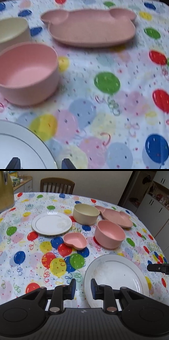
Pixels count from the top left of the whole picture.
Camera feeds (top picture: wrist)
How do the point at <93, 58> and the point at <113, 146> compare, which is closer to the camera?
point at <113, 146>

What's the range from the camera to the pink bowl @ <25, 72>? I need it in centimeters. No need to be exact.
34

Which is at less depth: the point at <155, 11> or the point at <0, 135>?
point at <0, 135>

Along the viewing direction, how far away is the point at <148, 1>? I need it in centimeters. No need to be exact.
61

Would you say the point at <77, 124> sits under 45 cm away from the camera?
yes

What's the depth to the point at <60, 78>? I need it in centimeters. No need to be exact.
34

Q: distance between the pink bowl @ <25, 72> and the point at <148, 1>? I need it in centimeters. No need to be exact.
52

